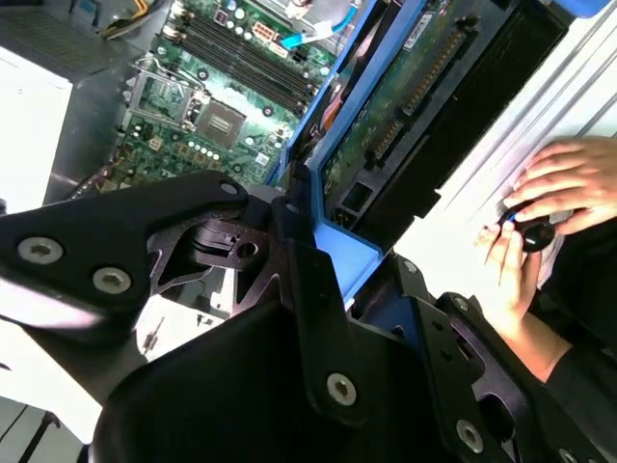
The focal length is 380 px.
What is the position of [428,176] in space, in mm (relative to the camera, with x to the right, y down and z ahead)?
(37, -17, 118)

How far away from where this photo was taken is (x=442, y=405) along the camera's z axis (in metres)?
0.07

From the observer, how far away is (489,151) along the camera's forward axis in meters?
0.46

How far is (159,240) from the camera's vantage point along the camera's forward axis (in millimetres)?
86

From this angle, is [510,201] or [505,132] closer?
[505,132]

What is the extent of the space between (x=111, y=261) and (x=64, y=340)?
0.01 m

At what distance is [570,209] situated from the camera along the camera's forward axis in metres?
0.44

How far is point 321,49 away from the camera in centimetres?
38.2

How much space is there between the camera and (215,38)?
0.36m

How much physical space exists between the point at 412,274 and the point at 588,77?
1.442 ft

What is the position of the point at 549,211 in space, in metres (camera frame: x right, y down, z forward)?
(0.286, -0.021, 0.447)

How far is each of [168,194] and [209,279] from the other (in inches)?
12.10

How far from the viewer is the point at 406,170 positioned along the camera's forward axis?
11.8cm

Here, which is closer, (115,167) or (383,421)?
(383,421)

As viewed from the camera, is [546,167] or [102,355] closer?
[102,355]

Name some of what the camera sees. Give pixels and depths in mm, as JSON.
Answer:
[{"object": "motherboard", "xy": [212, 105], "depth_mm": 402}, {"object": "disk", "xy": [405, 86], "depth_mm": 115}]

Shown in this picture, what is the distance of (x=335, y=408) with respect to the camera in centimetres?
6.2

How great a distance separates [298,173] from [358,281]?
49mm
